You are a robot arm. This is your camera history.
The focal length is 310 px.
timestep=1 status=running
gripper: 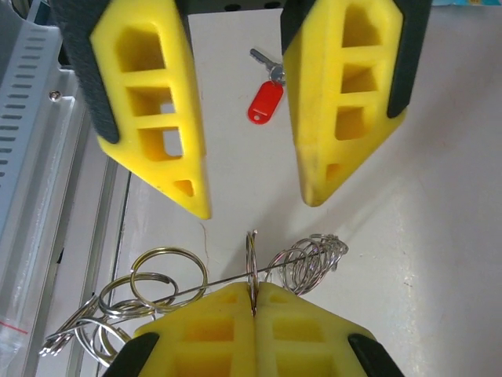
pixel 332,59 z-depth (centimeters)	7.7
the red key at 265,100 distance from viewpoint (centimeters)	28.4
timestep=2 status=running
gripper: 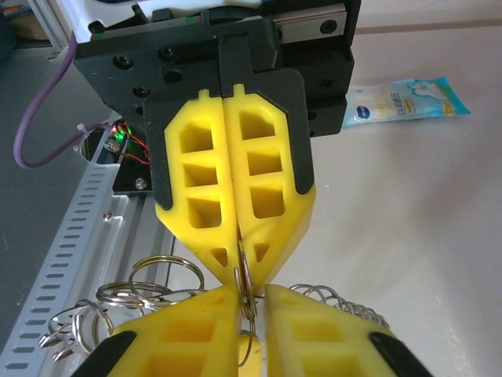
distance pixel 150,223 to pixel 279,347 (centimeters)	29.4
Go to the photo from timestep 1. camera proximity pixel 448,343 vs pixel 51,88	pixel 448,343
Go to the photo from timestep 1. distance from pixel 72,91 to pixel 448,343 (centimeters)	37.8
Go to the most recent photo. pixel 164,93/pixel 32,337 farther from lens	pixel 32,337
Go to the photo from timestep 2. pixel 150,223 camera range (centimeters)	33.1
